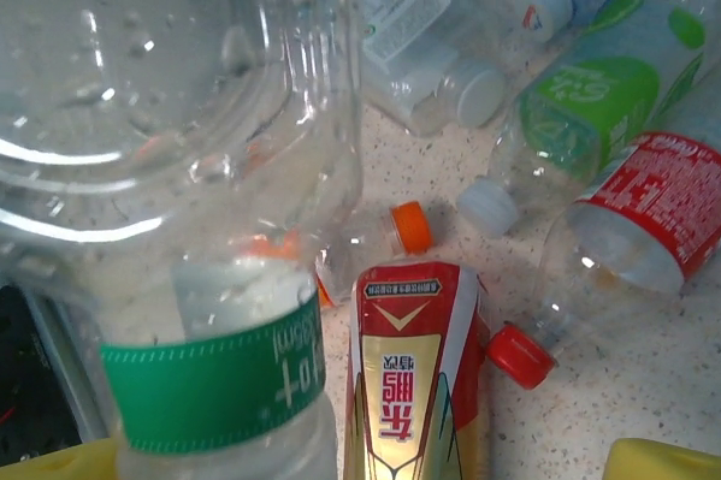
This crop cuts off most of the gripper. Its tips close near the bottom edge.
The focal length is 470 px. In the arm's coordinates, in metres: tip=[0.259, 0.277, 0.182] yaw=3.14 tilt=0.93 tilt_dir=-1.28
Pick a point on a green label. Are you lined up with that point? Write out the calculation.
Green label: pixel (205, 395)
Spot straight below the gripper: (475, 479)
Offset right in the picture ≈ -0.011 m
Offset up in the picture ≈ 0.008 m
Picture right, in the arm's axes = (cos(yaw), sin(yaw)) = (cos(3.14), sin(3.14)) = (-1.000, 0.002)
Picture up, in the arm's axes = (-sin(yaw), cos(yaw)) = (-0.002, -1.000)
Move = offset right × picture right + offset up × picture up = -0.011 × (-1.000, 0.002) + 0.008 × (-0.002, -1.000) = (0.011, -0.008) m
Target = tip + move = (0.259, 0.277) + (0.011, -0.008) = (0.270, 0.269) m
Distance to move = √(0.011² + (-0.008)²) = 0.014 m
Lined up (within 0.02 m)? 0.014 < 0.02, so yes
